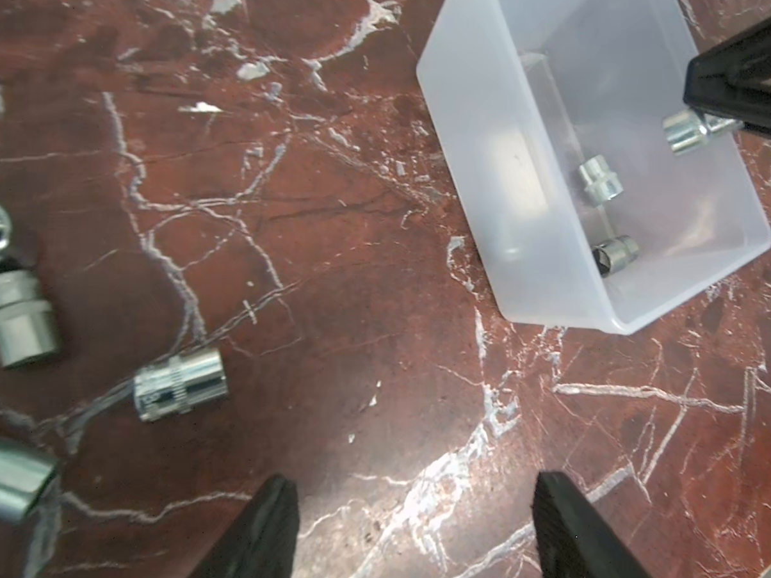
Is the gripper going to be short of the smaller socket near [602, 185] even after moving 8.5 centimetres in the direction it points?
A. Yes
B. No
A
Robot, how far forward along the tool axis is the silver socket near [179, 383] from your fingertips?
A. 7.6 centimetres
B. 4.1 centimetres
B
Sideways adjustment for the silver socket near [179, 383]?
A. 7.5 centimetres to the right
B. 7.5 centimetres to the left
B
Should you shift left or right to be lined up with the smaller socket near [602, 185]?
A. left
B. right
B
